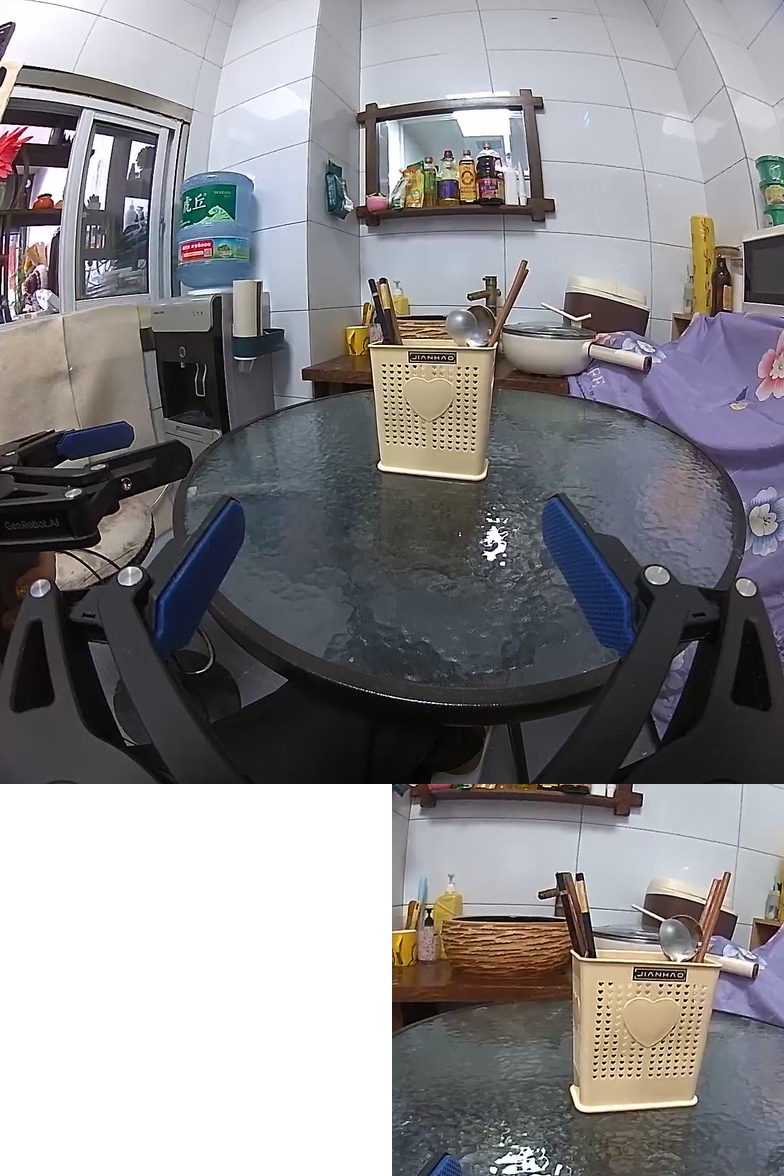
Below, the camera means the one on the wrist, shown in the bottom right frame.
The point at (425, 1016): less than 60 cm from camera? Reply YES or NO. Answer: NO
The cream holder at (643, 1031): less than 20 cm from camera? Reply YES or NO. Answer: NO
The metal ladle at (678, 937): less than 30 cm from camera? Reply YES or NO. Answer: NO
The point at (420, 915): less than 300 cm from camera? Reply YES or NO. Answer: YES
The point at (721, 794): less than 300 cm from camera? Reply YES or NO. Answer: YES
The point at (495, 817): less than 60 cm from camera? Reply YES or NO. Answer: NO
